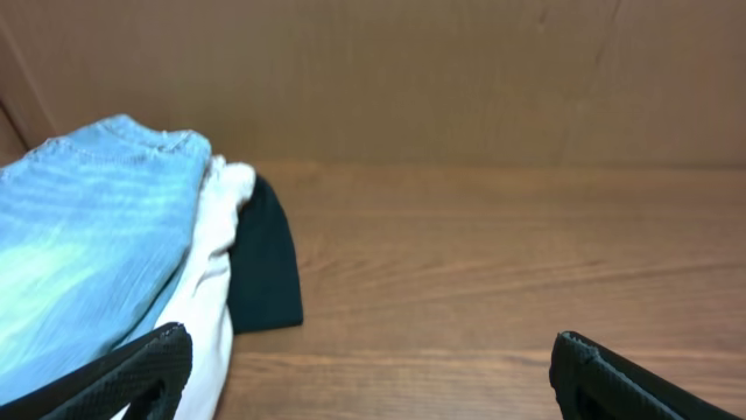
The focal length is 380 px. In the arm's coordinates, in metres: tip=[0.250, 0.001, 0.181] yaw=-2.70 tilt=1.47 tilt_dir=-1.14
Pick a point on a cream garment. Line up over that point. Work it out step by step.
Cream garment: pixel (209, 291)
Spot straight below the gripper: below the image
Error right in the image: about -0.130 m
Error up in the image: about 0.170 m
Image right, in the arm's axes = (cos(yaw), sin(yaw)) = (cos(-2.70), sin(-2.70)) = (-0.904, -0.427)
Image up, in the arm's axes = (-sin(yaw), cos(yaw)) = (0.427, -0.904)
Move = error right * image right + error up * image up = -0.130 * (-0.904, -0.427) + 0.170 * (0.427, -0.904) = (0.190, -0.098) m
Goal = tip + move = (0.250, 0.001) + (0.190, -0.098) = (0.440, -0.097) m
Length of the move = sqrt(0.190^2 + (-0.098)^2) = 0.214 m
Already lined up (within 0.02 m)? 0.214 >= 0.02, so no
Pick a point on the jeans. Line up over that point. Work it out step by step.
Jeans: pixel (82, 244)
Spot straight below the gripper: below the image
Error right in the image: about -0.254 m
Error up in the image: about 0.206 m
Image right, in the arm's axes = (cos(yaw), sin(yaw)) = (cos(-2.70), sin(-2.70)) = (-0.904, -0.427)
Image up, in the arm's axes = (-sin(yaw), cos(yaw)) = (0.427, -0.904)
Move = error right * image right + error up * image up = -0.254 * (-0.904, -0.427) + 0.206 * (0.427, -0.904) = (0.318, -0.078) m
Goal = tip + move = (0.250, 0.001) + (0.318, -0.078) = (0.568, -0.077) m
Length of the move = sqrt(0.318^2 + (-0.078)^2) = 0.327 m
Already lined up (within 0.02 m)? 0.327 >= 0.02, so no
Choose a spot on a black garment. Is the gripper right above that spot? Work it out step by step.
Black garment: pixel (266, 263)
Spot straight below the gripper: below the image
Error right in the image: about -0.100 m
Error up in the image: about 0.235 m
Image right, in the arm's axes = (cos(yaw), sin(yaw)) = (cos(-2.70), sin(-2.70)) = (-0.904, -0.427)
Image up, in the arm's axes = (-sin(yaw), cos(yaw)) = (0.427, -0.904)
Move = error right * image right + error up * image up = -0.100 * (-0.904, -0.427) + 0.235 * (0.427, -0.904) = (0.191, -0.170) m
Goal = tip + move = (0.250, 0.001) + (0.191, -0.170) = (0.441, -0.169) m
Length of the move = sqrt(0.191^2 + (-0.170)^2) = 0.256 m
Lined up (within 0.02 m)? 0.256 >= 0.02, so no
